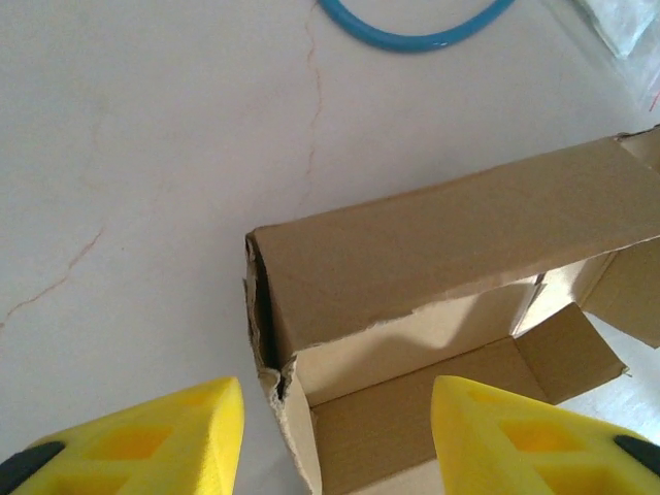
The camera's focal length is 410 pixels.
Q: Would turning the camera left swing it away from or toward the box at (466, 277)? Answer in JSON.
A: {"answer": "away from"}
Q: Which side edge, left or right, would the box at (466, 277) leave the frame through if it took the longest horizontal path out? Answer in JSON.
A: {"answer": "left"}
